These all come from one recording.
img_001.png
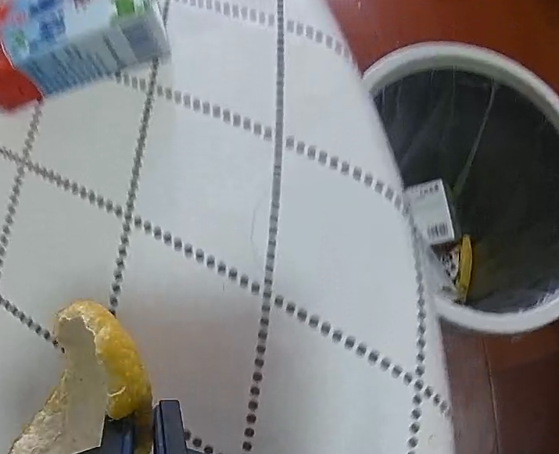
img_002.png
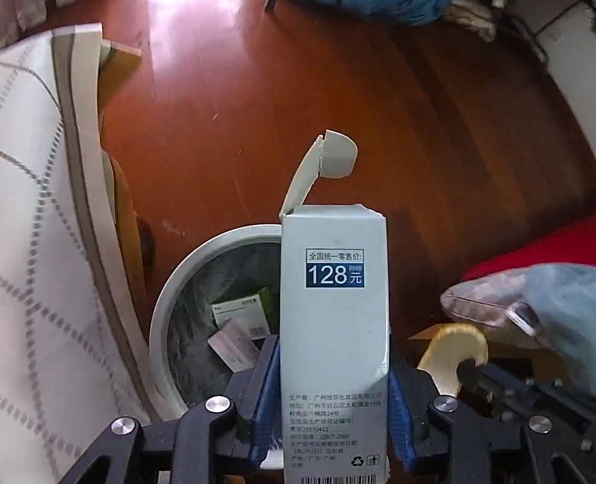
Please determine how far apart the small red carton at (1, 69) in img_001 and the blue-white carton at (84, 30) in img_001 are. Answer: 4.2 centimetres
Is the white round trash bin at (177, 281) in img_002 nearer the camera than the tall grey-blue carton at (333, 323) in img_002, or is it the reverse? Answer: Closer: the tall grey-blue carton
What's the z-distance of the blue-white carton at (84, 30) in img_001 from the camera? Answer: Somewhere near 17.5 centimetres.
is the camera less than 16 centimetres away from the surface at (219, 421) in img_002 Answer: Yes
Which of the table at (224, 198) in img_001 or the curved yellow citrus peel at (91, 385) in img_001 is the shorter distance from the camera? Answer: That would be the curved yellow citrus peel.
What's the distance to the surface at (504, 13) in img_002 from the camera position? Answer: Estimated at 115.9 centimetres.
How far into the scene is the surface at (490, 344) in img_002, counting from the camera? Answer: Somewhere near 40.5 centimetres.
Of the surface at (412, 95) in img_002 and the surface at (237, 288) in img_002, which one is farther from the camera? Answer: That would be the surface at (412, 95) in img_002.
